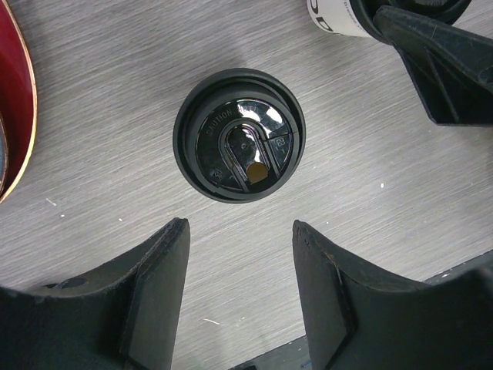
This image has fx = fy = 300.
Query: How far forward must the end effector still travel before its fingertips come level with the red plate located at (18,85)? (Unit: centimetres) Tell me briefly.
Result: About 14.0 centimetres.
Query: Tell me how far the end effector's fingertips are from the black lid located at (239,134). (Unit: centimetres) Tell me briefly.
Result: Looks like 6.3 centimetres.
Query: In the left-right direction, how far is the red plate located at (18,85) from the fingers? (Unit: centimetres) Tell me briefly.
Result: 18.2 centimetres to the left.
